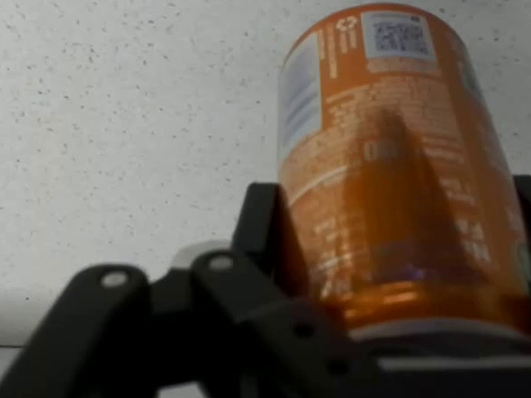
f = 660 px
Operator: Guess how far the orange can is from the lens. Roughly is fine. Reply in plain English.
Robot: 123 mm or so.
Operator: How wide does the orange can measure? Roughly is fine. Reply in plain English.
Robot: 52 mm or so.
